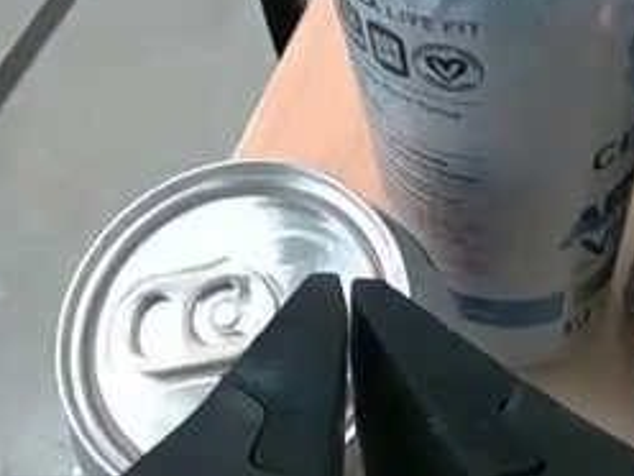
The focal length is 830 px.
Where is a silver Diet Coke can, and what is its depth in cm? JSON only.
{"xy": [200, 313], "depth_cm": 12.3}
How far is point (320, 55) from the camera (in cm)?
30.4
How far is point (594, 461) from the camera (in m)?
0.060
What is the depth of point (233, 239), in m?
0.128
